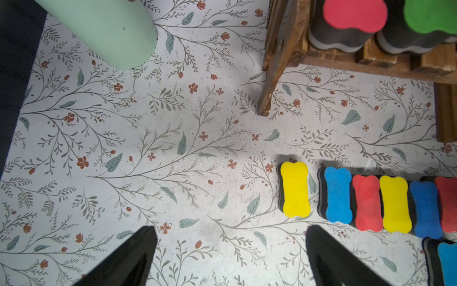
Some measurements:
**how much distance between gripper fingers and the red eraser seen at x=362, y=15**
145 millimeters

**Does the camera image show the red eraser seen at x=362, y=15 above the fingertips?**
yes

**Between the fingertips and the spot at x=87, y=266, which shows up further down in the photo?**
the spot at x=87, y=266

